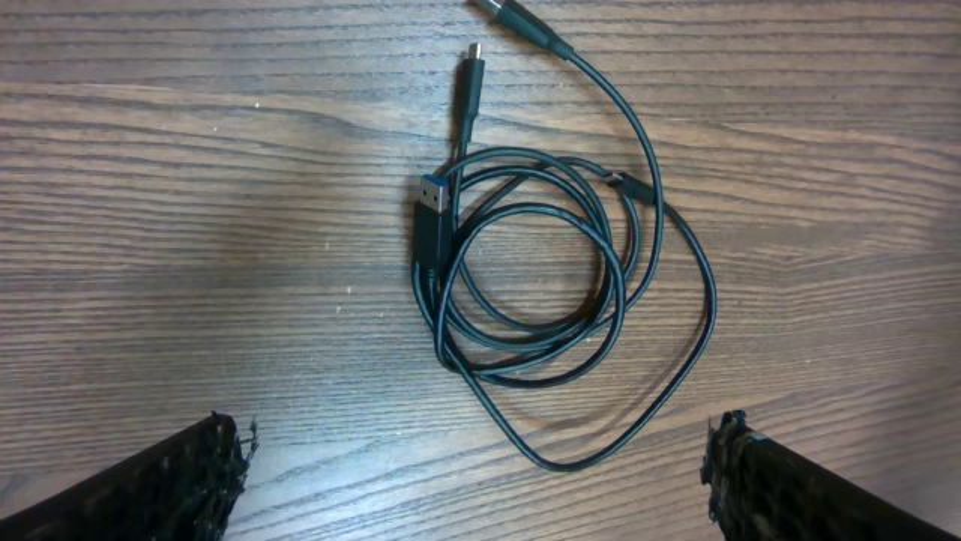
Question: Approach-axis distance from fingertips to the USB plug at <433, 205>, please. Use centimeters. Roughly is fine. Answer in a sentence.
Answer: The fingertips would draw level with the USB plug at <433, 205> after a forward move of 12 centimetres.

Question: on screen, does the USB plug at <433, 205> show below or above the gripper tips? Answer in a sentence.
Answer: In the image, the USB plug at <433, 205> is above the gripper tips.

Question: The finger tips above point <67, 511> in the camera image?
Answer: Yes.

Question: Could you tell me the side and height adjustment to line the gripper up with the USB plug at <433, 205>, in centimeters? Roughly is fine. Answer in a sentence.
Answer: The end effector points straight at the USB plug at <433, 205> after shifting 2 centimetres left and 1 centimetre up.

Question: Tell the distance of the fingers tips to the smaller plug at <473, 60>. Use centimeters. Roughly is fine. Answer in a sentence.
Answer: The smaller plug at <473, 60> lies roughly 17 centimetres from the fingertips.

